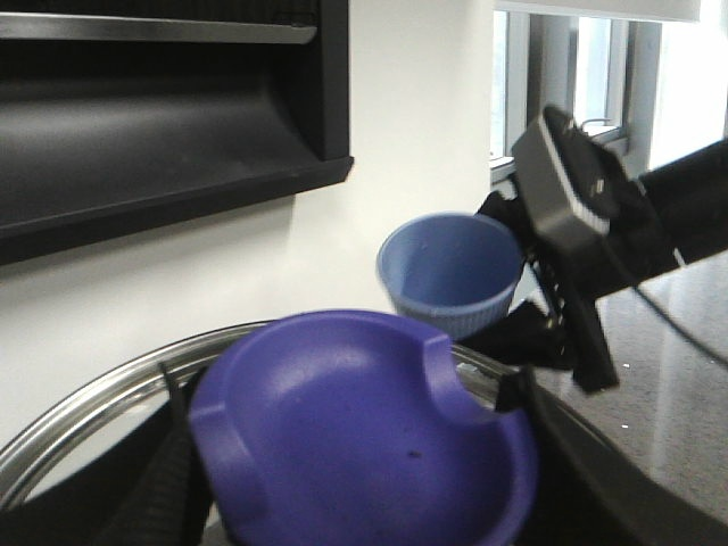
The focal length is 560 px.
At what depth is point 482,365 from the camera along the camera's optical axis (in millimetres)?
191

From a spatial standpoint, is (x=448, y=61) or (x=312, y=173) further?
(x=448, y=61)

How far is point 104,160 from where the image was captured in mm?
365

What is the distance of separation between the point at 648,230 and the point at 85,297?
37.1 cm

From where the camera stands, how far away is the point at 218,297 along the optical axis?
49.5 centimetres

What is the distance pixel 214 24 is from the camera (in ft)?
1.257

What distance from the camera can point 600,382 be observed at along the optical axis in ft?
0.983

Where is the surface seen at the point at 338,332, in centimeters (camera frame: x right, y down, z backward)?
(-0.5, 1.6, -10.8)

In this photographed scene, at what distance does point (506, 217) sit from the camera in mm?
351

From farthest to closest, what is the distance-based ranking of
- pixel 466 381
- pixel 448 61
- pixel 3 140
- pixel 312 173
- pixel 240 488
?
1. pixel 448 61
2. pixel 312 173
3. pixel 3 140
4. pixel 466 381
5. pixel 240 488

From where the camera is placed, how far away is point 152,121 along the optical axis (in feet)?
1.318

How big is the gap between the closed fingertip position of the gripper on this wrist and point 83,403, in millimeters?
101

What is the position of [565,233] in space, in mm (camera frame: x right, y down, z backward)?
(103, -8, -288)

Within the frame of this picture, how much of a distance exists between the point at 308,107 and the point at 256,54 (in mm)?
61

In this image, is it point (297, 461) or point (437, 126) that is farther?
point (437, 126)

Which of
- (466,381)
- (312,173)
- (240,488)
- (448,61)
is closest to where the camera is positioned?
(240,488)

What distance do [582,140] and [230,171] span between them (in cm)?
25.2

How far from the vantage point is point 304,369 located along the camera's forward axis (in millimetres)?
103

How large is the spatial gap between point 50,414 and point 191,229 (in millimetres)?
309

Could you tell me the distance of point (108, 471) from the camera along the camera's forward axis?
79 mm

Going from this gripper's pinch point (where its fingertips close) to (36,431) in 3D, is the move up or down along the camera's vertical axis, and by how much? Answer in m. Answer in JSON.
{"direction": "down", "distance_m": 0.019}

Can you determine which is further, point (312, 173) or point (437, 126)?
point (437, 126)

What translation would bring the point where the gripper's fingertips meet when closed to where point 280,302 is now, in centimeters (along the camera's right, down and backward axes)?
(-8.3, 1.8, -43.6)

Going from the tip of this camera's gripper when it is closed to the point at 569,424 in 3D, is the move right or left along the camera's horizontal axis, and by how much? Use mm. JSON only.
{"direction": "right", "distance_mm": 34}

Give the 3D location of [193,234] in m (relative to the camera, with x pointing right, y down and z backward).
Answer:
(-0.142, -0.013, -0.467)

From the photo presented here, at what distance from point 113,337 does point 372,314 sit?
0.375 m

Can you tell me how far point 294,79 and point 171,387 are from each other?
0.416m
